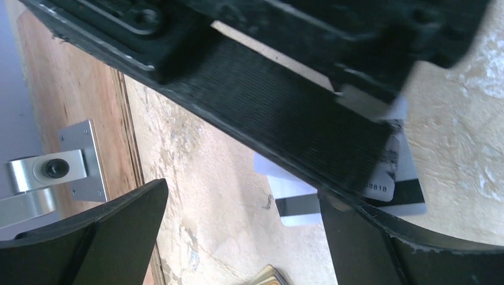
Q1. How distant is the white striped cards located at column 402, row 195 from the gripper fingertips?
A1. 3.3 in, roughly.

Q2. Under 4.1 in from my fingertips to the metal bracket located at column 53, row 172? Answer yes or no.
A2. no

